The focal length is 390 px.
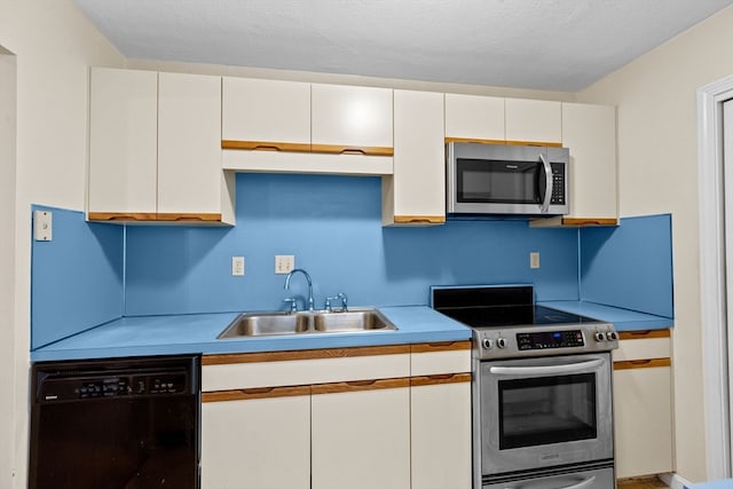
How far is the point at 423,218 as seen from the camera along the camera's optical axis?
2203 mm

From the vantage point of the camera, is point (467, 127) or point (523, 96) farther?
point (523, 96)

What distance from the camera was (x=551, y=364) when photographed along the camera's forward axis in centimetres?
193

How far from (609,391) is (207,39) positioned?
9.05 feet

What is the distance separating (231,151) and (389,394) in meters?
1.44

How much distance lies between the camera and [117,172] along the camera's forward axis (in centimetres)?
191

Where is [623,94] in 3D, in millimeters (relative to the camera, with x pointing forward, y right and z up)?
(2379, 1575, 919)

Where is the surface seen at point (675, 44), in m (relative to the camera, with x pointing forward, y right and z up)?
(2.04, 1.62, 1.05)

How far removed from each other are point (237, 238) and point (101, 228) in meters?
0.68

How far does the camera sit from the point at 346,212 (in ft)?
8.03

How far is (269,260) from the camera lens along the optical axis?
2.37m

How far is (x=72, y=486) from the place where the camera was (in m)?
1.57

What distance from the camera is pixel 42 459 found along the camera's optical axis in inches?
59.9

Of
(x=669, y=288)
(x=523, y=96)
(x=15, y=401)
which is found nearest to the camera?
(x=15, y=401)

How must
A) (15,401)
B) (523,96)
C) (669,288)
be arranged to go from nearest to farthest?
1. (15,401)
2. (669,288)
3. (523,96)

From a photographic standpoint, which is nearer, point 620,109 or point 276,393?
point 276,393

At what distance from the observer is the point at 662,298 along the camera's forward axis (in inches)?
83.5

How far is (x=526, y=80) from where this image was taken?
8.43ft

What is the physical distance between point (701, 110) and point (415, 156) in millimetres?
1402

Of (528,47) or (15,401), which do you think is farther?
(528,47)

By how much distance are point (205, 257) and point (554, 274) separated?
7.64ft

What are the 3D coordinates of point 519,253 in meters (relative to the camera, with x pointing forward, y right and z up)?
(2.69, 1.06, -0.06)

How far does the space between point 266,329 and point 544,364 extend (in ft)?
4.97
